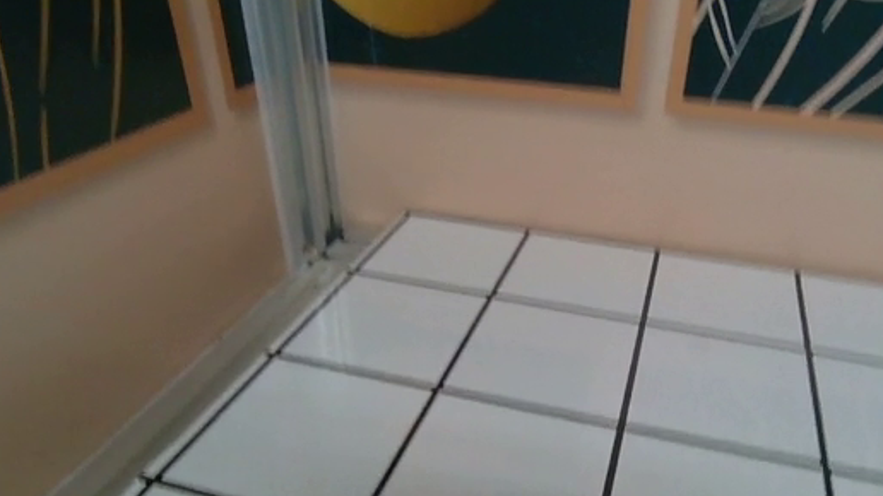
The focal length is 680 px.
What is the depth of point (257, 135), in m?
0.487
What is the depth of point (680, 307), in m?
0.444
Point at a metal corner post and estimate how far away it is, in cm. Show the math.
Position in the image: (291, 88)
Edges: (257, 85), (328, 73)
Size in pixels = √((328 - 257)² + (85 - 73)²) = 72 px
True size ≈ 5.3 cm
Depth = focal length × true size / size in pixels = 680 × 5.3 / 72 = 50.1 cm
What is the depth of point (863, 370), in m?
0.392
